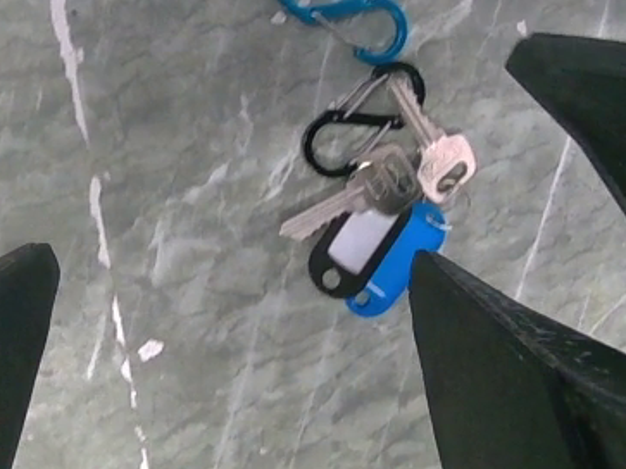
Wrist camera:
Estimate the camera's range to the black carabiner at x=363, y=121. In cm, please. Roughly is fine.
23 centimeters from the camera.

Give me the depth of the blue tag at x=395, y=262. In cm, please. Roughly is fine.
It's 25 centimeters away.

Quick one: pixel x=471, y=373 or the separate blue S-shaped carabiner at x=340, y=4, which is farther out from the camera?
It's the separate blue S-shaped carabiner at x=340, y=4.

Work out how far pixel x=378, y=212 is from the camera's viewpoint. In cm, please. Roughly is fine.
Roughly 24 centimeters.

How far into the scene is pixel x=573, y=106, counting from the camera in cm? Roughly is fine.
17 centimeters from the camera.

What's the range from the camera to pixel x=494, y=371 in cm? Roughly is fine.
Its depth is about 10 centimeters.

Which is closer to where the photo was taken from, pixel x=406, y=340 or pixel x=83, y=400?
It's pixel x=83, y=400.

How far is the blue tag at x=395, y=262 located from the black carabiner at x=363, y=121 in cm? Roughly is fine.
I'd say 5 centimeters.

